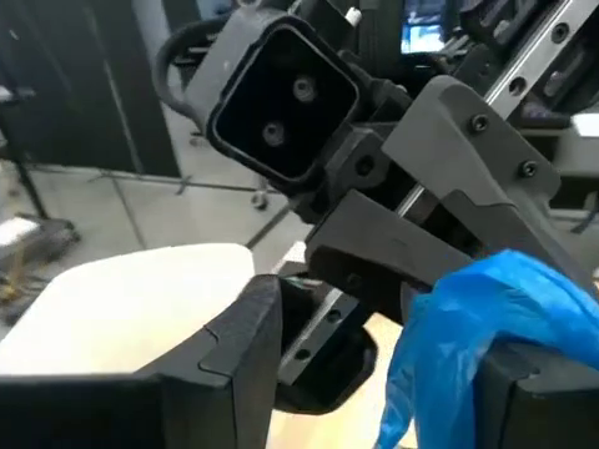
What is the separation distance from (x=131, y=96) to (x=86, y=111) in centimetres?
46.3

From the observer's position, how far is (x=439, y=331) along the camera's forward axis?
83mm

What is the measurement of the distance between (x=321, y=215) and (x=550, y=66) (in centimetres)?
9.2

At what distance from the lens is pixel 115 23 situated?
288.5 cm

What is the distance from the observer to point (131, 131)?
333.3 cm

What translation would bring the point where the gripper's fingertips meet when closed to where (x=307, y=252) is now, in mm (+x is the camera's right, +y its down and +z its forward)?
(-12, -11, 19)

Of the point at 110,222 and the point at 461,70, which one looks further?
the point at 110,222

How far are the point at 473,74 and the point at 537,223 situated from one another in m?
0.054

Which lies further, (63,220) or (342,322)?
(63,220)

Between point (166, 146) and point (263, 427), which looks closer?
point (263, 427)

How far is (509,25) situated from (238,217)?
2.815 meters

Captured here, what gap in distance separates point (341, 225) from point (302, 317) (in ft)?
0.164

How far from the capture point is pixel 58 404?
0.115ft

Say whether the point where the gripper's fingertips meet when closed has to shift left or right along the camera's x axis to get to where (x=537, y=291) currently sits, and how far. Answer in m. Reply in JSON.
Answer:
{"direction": "right", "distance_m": 0.030}

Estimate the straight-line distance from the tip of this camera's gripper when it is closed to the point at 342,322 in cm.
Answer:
4.8

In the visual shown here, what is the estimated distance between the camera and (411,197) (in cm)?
12.2

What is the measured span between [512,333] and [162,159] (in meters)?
3.583

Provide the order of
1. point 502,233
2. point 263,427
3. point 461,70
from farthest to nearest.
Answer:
1. point 461,70
2. point 502,233
3. point 263,427

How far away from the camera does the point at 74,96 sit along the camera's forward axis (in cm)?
327.9

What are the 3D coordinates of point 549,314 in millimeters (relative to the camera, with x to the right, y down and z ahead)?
(45, 16, 70)

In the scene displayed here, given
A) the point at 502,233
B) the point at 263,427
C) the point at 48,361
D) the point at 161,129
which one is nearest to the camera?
the point at 263,427

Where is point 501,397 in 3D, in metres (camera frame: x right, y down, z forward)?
(0.032, 0.027, 0.062)

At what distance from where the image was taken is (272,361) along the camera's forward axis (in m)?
0.087

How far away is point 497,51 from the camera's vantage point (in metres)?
0.133

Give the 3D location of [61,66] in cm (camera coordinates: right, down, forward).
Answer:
(-182.2, -121.1, 315.8)

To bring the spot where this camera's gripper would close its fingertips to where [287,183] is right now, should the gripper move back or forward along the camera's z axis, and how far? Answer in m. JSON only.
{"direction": "forward", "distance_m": 0.029}

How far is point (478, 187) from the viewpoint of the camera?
105 millimetres
